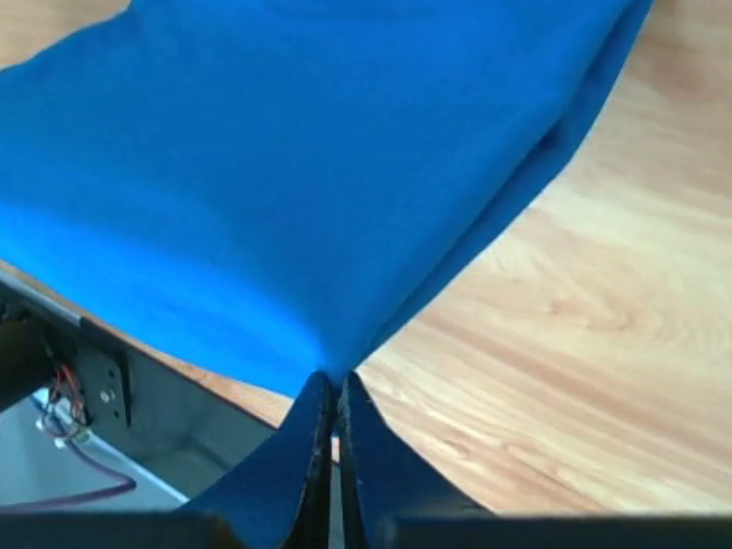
how far is the point at [88, 259] from the point at [275, 56] in real life
[inches] Answer in JSON. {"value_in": 4.4}
Distance of the point at [336, 332] relative to the point at [544, 135] (inches)? Answer in JSON. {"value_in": 3.9}
How far off is the point at [444, 94] from the point at [691, 453] (inches)? Answer in JSON. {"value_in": 7.3}
